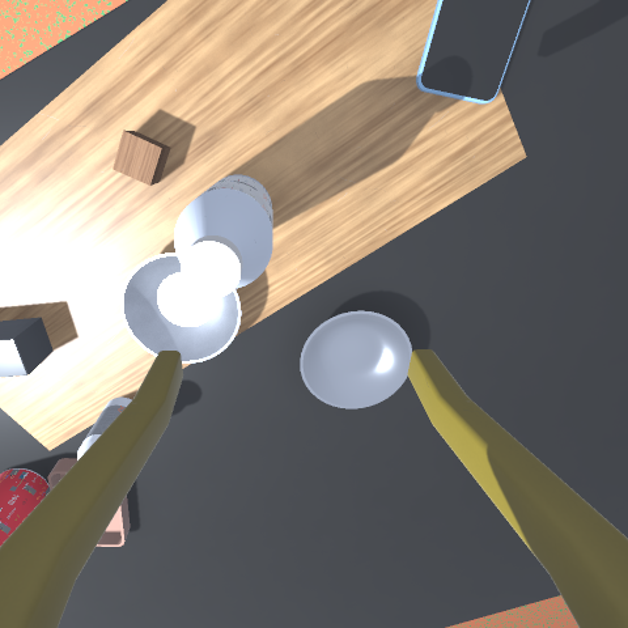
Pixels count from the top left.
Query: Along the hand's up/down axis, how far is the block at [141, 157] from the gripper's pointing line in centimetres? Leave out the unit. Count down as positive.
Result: -4.3
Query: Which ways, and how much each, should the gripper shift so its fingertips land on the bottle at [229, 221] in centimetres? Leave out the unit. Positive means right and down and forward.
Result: (-3.2, -2.6, 9.9)
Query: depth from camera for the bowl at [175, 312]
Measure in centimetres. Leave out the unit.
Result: 41.4
